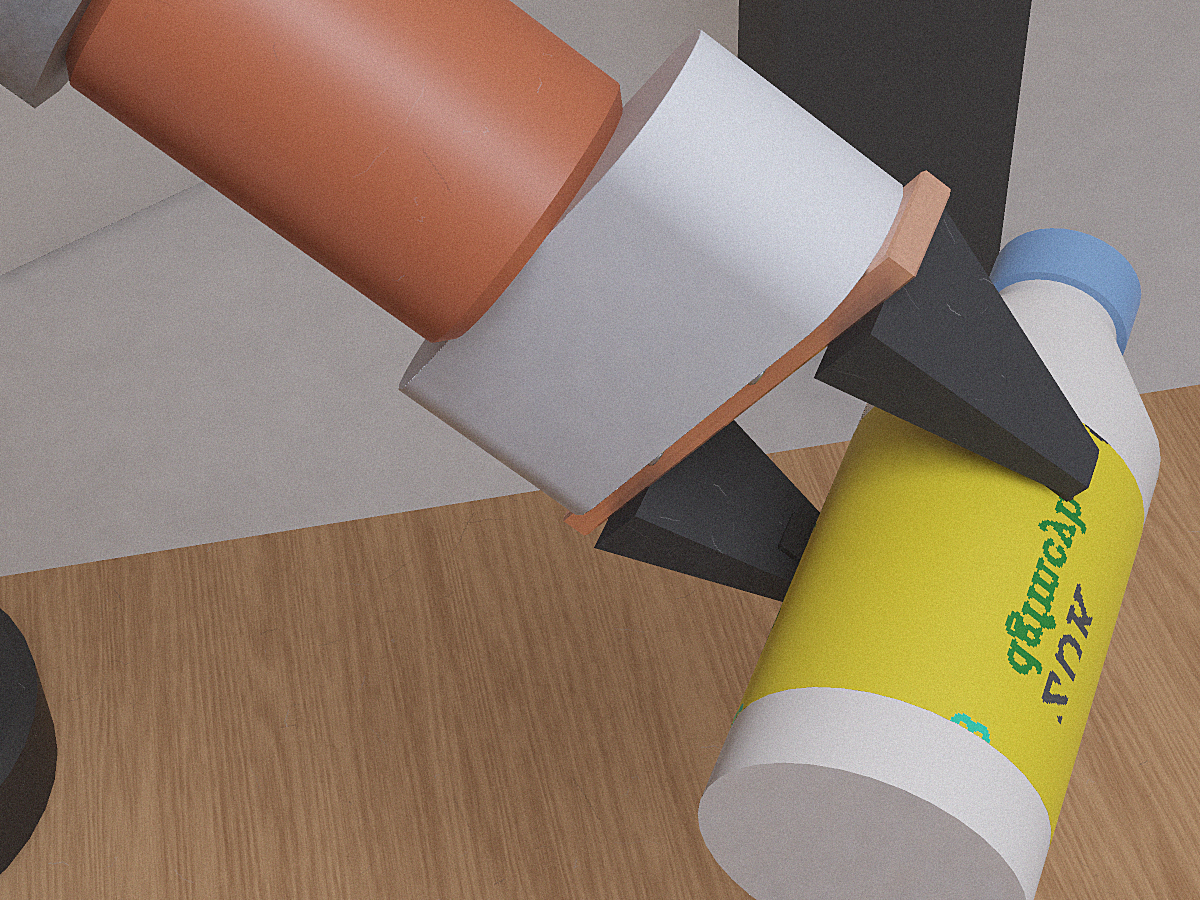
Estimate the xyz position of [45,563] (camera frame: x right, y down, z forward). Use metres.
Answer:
(-0.436, 0.089, 1.652)

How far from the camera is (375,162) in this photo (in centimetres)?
33.4

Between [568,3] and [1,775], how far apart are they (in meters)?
1.797

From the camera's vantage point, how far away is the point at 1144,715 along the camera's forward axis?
0.595 metres

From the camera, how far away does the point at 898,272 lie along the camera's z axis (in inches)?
12.83

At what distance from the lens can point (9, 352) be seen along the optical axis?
184.5 centimetres

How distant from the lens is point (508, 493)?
66.79 inches

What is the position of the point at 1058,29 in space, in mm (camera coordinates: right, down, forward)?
(477, -437, 2187)

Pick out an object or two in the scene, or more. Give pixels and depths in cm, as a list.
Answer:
- bottle (945, 633): 33.8 cm

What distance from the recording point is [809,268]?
1.075 ft

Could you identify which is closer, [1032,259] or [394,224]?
[394,224]

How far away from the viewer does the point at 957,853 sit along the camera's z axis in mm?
327

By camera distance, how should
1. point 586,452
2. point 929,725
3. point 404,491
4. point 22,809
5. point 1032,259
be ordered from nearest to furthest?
1. point 929,725
2. point 586,452
3. point 1032,259
4. point 22,809
5. point 404,491

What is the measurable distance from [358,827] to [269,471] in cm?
117.1

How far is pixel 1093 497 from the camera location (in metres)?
0.364

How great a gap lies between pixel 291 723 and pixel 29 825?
0.254 feet

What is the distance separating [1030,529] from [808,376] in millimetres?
1445

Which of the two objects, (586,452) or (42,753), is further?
(42,753)
